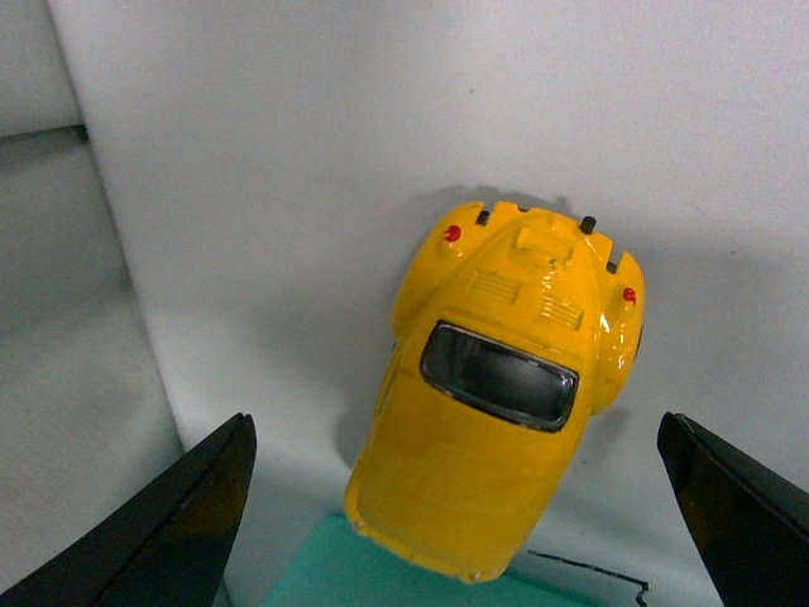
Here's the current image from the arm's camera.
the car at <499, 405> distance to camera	8 centimetres
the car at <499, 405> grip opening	4 centimetres
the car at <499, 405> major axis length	8 centimetres
